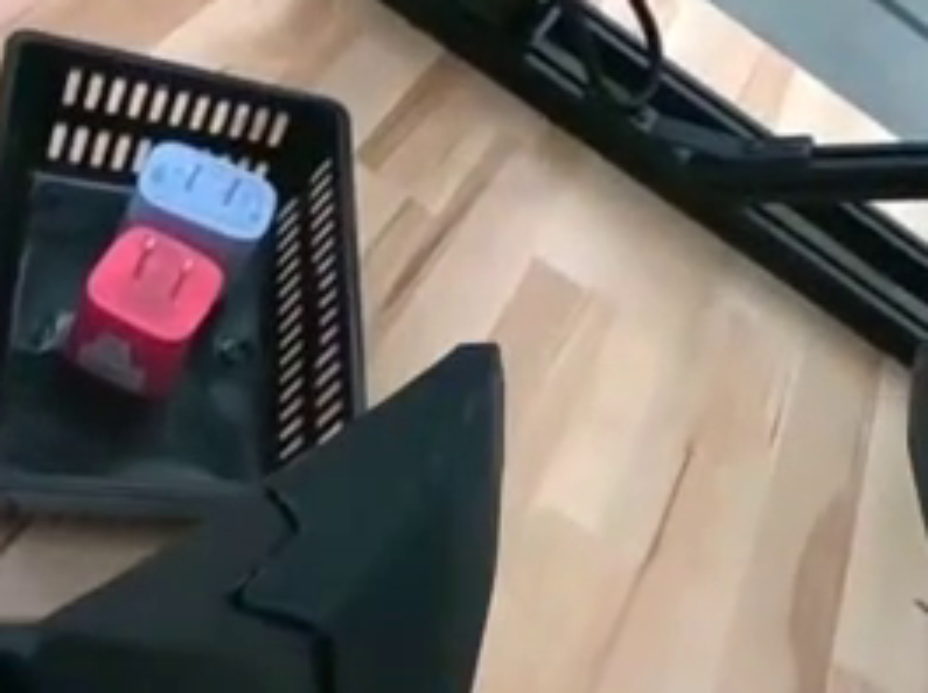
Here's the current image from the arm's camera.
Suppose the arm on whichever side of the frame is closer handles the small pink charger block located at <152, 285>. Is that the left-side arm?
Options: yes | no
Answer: yes
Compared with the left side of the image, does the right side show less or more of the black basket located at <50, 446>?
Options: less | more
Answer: less
